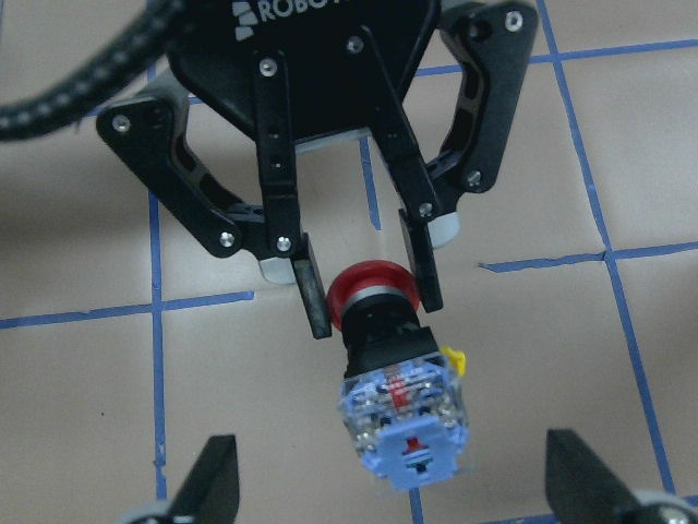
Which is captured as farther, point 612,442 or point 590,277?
point 590,277

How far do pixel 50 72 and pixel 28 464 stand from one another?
442 millimetres

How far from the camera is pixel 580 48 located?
599 millimetres

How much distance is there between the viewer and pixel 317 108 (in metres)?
0.162

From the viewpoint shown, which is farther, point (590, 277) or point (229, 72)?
point (590, 277)

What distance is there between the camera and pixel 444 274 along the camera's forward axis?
1.741ft

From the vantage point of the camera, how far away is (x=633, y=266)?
1.735 feet

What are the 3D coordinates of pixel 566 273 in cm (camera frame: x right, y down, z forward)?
(22.4, 1.2, 52.8)

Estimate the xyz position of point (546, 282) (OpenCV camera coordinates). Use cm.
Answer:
(20.3, 2.1, 52.6)

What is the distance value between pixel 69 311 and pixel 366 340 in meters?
0.461

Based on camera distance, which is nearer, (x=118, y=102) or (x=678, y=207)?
(x=118, y=102)

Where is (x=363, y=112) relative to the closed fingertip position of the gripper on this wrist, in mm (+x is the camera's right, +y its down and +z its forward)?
(-8, -106, 3)

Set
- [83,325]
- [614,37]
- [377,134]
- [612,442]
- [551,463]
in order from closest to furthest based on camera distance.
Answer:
[551,463], [377,134], [612,442], [83,325], [614,37]

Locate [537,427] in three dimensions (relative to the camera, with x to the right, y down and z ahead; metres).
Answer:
(0.179, 0.159, 0.488)

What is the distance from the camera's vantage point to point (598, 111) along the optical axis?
57.7 cm

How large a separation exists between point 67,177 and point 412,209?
20.56 inches

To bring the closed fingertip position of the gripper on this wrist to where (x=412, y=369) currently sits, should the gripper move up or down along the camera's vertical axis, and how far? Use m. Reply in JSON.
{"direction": "up", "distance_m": 0.025}

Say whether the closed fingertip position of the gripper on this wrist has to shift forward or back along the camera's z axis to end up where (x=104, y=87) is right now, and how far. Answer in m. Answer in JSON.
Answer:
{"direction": "back", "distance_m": 0.021}

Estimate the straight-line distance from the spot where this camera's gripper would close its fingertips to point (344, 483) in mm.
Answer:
353

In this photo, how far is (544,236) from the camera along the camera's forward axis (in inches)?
21.24

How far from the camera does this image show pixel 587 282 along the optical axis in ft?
1.724

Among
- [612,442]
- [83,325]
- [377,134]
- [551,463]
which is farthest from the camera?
[83,325]

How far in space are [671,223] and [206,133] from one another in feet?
1.705

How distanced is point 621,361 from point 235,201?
45.8 cm

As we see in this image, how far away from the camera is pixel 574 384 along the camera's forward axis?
498 millimetres

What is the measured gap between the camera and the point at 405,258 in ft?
1.758

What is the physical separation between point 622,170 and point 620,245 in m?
0.087
